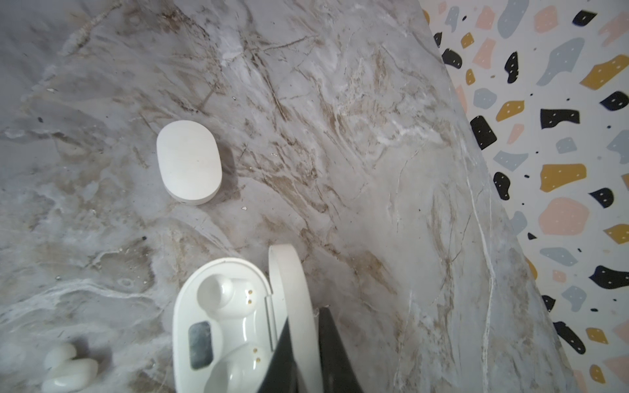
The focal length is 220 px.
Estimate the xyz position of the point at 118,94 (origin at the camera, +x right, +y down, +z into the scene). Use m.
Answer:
(-0.151, -0.074, 0.175)

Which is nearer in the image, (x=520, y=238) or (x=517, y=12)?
(x=517, y=12)

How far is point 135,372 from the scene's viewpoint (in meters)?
0.140

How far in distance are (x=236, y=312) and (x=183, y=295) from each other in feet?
0.074

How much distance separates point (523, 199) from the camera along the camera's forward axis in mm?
388

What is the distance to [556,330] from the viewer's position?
380mm

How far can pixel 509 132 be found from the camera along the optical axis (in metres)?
0.388

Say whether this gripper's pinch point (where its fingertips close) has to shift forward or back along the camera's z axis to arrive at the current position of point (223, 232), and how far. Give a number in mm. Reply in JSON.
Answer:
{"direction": "forward", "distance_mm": 88}

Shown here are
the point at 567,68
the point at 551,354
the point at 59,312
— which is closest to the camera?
the point at 59,312

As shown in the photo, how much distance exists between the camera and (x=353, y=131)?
0.277m

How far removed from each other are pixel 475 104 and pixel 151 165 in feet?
1.728

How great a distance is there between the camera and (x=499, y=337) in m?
0.299

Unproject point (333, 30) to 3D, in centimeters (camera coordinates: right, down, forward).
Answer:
(3.5, -21.4, 30.9)

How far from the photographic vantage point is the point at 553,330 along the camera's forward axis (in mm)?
360

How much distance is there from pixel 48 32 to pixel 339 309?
12.39 inches

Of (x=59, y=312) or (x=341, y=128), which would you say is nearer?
(x=59, y=312)

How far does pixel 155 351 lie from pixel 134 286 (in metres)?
0.043

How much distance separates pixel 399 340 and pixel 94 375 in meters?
0.245

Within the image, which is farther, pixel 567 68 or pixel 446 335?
pixel 567 68

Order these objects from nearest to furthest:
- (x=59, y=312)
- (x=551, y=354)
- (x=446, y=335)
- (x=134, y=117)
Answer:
(x=59, y=312) < (x=134, y=117) < (x=446, y=335) < (x=551, y=354)

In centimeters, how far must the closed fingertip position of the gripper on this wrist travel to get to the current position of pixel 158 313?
12.1

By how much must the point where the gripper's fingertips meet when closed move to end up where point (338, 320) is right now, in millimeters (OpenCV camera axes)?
(29, 60, 112)

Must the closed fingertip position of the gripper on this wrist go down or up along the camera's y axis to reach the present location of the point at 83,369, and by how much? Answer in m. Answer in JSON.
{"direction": "down", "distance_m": 0.042}

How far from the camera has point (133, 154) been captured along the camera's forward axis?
0.169 metres

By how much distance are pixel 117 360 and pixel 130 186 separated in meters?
0.106

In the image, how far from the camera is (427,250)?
0.281 meters

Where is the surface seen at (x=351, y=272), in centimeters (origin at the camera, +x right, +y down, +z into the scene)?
(4.4, 7.6, 22.5)
